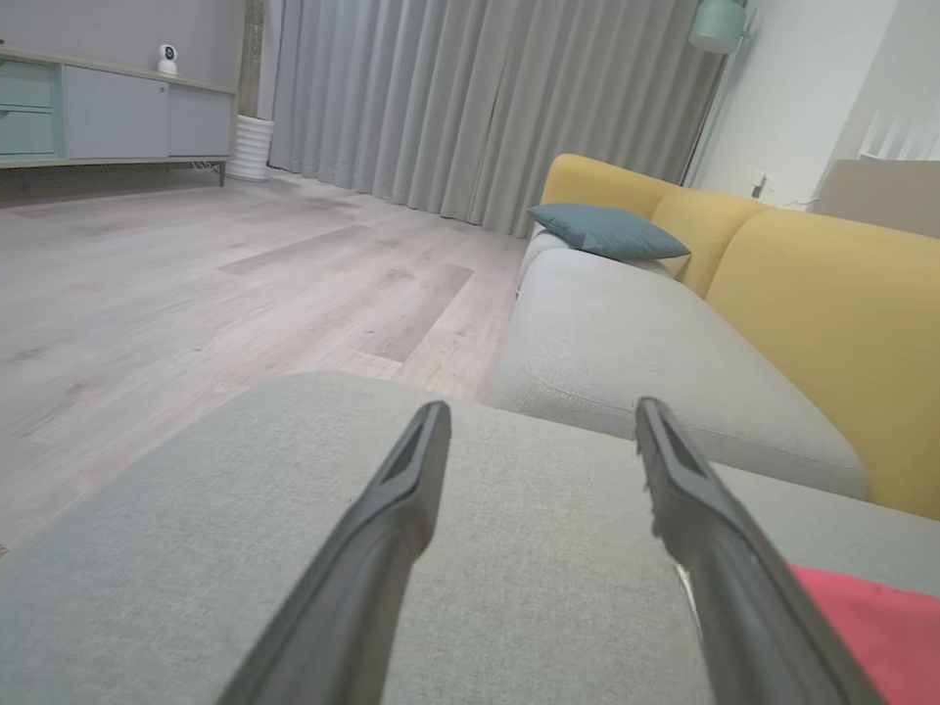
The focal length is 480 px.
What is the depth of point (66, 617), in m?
0.206
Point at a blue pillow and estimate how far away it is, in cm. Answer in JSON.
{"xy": [609, 231], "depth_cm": 168.8}
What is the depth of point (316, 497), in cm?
30.5
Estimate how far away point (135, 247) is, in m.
1.521
